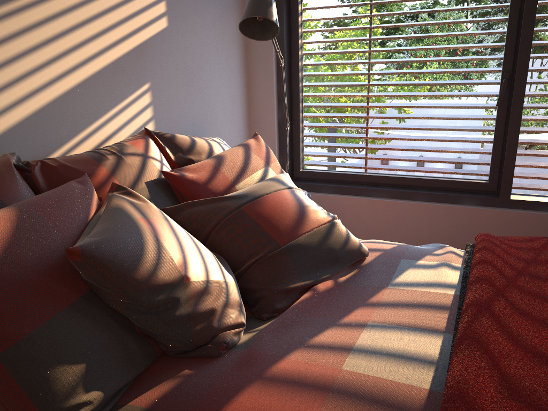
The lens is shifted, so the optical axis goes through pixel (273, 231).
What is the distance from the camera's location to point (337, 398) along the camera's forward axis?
1.09 meters

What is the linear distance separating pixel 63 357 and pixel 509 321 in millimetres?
1140

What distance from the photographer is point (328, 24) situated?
10.3ft

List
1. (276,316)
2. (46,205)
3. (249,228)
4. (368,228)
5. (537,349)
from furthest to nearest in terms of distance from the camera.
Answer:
(368,228), (249,228), (276,316), (46,205), (537,349)

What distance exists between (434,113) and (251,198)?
1.77m

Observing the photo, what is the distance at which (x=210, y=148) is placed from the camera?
233 cm

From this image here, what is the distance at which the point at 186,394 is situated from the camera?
116cm

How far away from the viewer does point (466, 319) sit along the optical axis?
1.25 meters

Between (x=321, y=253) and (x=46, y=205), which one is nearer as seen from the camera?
(x=46, y=205)

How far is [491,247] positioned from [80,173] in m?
1.53

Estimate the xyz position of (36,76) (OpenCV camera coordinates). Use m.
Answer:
(-0.90, -0.58, 1.79)

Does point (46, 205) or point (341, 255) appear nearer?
point (46, 205)

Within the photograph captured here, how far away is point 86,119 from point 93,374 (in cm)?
127

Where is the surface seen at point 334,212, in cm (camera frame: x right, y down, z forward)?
(43, -14, 334)

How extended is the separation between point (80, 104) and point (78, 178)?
541mm

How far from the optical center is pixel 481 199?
2951 millimetres

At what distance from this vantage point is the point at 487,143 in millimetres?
2954

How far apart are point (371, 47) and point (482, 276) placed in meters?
2.05

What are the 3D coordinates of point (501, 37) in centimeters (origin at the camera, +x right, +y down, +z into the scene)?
(132, -113, 275)

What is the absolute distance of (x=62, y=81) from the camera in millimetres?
1897

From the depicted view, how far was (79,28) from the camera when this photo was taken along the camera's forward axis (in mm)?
1943

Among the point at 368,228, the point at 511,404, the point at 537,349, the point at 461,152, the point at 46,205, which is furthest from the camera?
the point at 368,228

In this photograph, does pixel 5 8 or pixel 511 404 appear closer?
pixel 511 404
